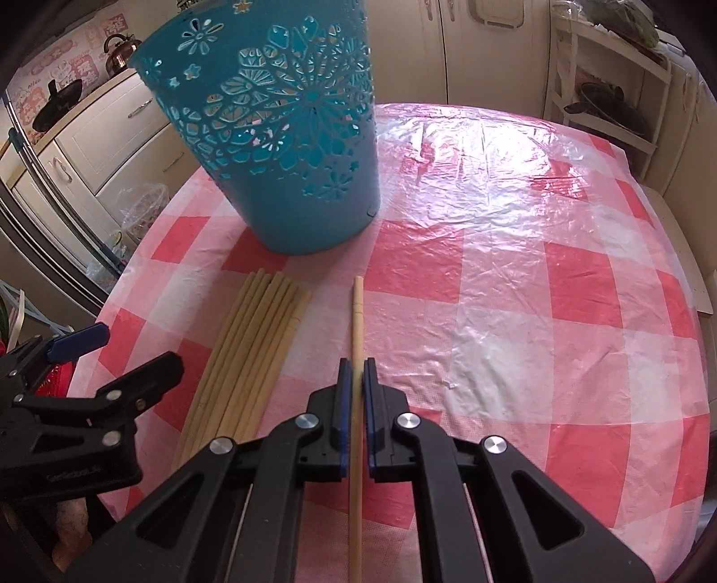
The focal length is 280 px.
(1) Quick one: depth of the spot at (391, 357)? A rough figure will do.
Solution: I'd estimate 0.13 m.
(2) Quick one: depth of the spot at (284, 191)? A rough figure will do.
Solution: I'd estimate 0.13 m.
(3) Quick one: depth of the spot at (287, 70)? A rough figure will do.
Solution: I'd estimate 0.08 m.
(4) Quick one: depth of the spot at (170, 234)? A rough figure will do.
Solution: I'd estimate 0.23 m.
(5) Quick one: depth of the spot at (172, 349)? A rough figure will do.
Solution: I'd estimate 0.16 m.
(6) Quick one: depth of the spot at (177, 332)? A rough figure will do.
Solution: I'd estimate 0.16 m.
